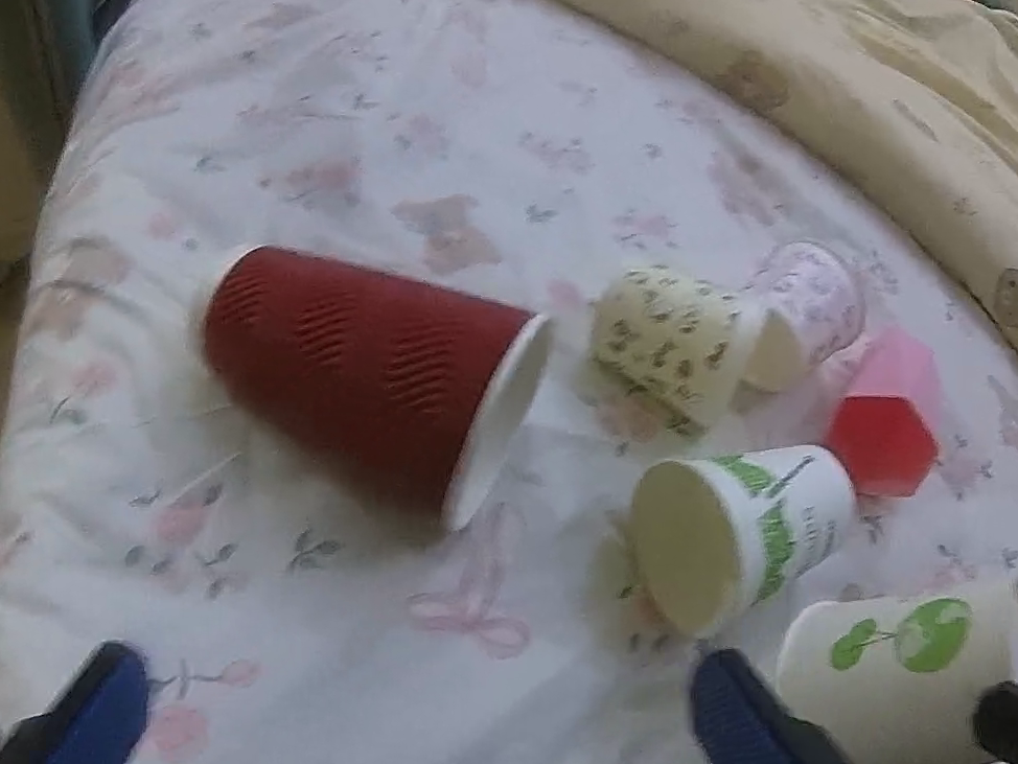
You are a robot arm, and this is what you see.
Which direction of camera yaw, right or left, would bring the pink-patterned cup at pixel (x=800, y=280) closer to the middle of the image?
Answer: right
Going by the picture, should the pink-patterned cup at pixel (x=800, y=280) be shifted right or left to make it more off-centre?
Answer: right
